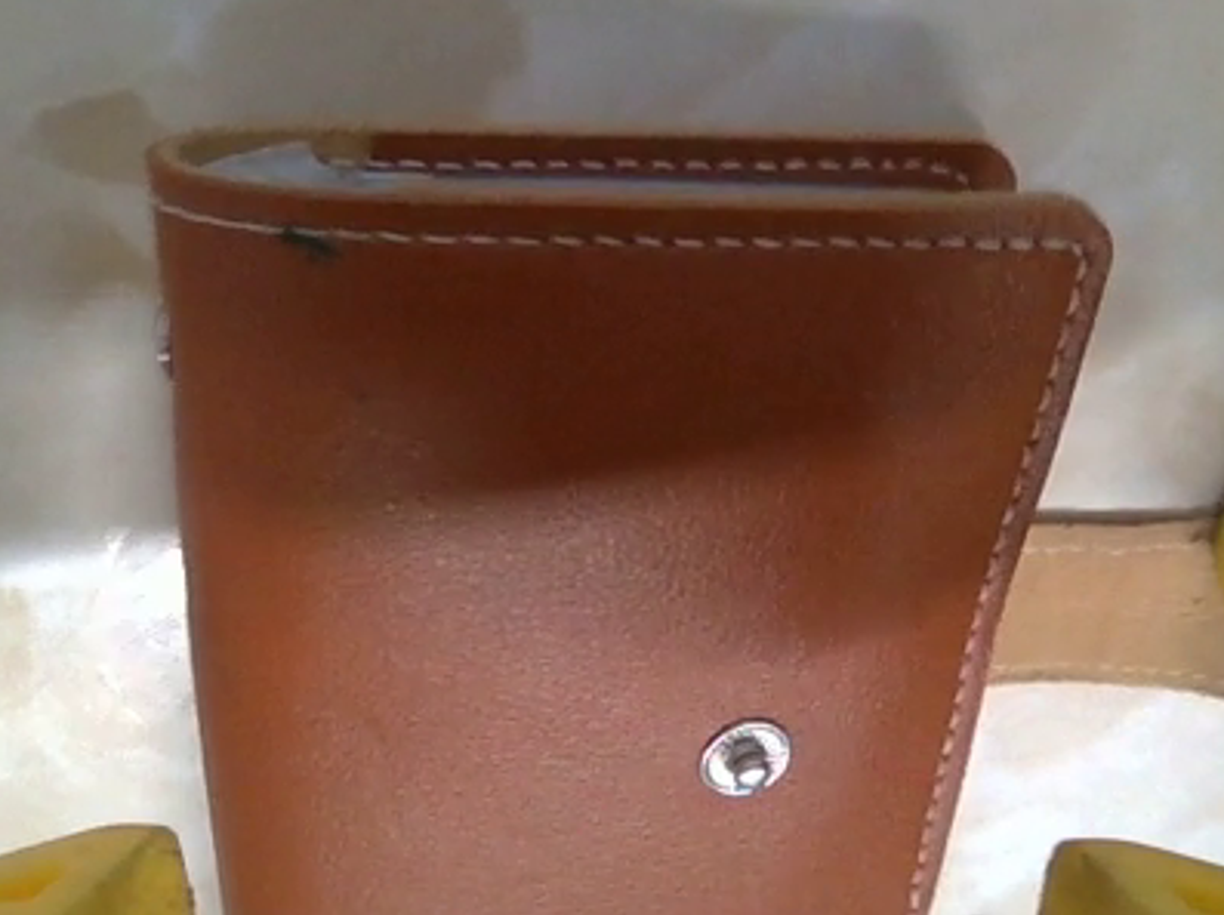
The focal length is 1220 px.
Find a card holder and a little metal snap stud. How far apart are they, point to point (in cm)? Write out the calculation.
Card holder: at (565, 630), depth: about 10.2 cm
Little metal snap stud: at (744, 759), depth: about 11.2 cm
Offset across the image: about 2.1 cm
Depth offset = 11.2 - 10.2 = 1.0 cm
Straight-line distance = sqrt(offset across the image^2 + depth offset^2) = sqrt(2.1^2 + 1.0^2) = 2.3 cm
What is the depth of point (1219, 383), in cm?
13.0
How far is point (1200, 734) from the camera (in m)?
0.154
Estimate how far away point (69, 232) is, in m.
0.101
